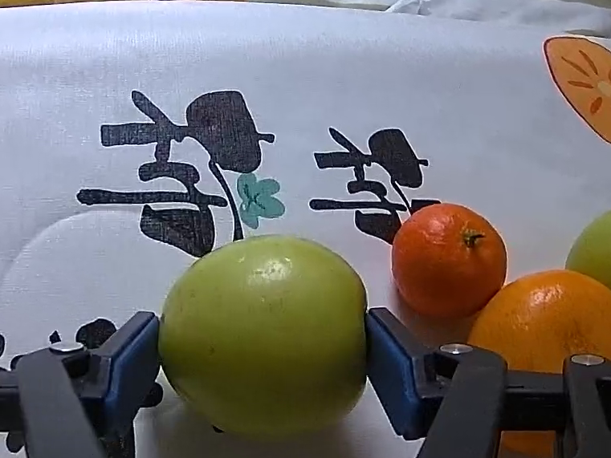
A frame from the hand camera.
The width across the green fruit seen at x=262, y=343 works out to 5 centimeters.
